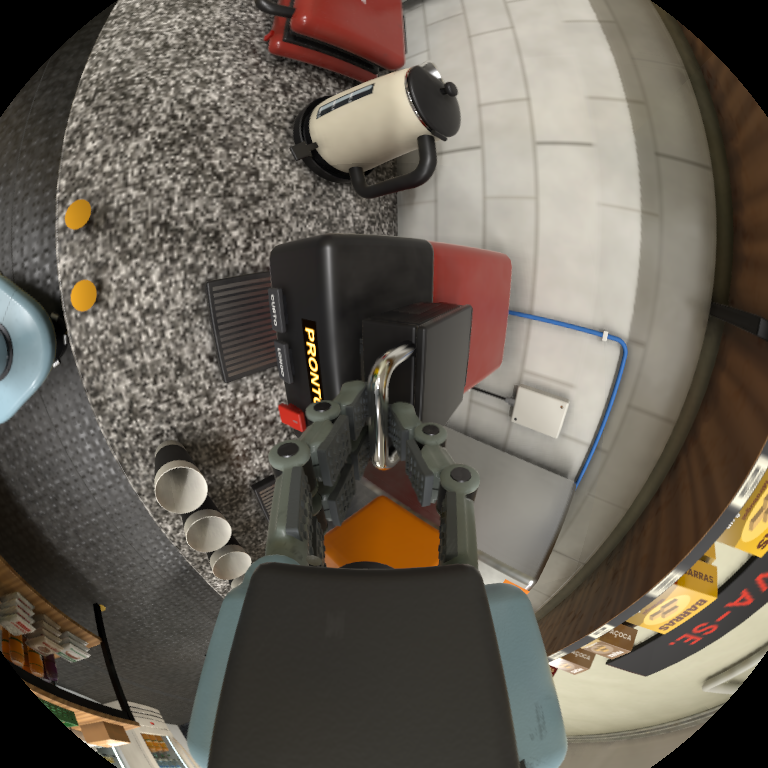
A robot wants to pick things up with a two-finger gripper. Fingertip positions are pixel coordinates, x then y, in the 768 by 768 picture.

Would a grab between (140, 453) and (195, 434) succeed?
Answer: No

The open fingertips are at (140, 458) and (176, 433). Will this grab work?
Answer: No

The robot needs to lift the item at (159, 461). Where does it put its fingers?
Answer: [[144, 464], [199, 450]]

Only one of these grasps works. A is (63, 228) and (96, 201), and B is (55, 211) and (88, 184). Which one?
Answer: A

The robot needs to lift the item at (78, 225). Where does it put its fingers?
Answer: [[66, 236], [97, 200]]

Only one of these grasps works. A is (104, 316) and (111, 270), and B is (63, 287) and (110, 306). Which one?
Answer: B

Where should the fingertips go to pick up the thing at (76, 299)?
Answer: [[86, 318], [88, 271]]

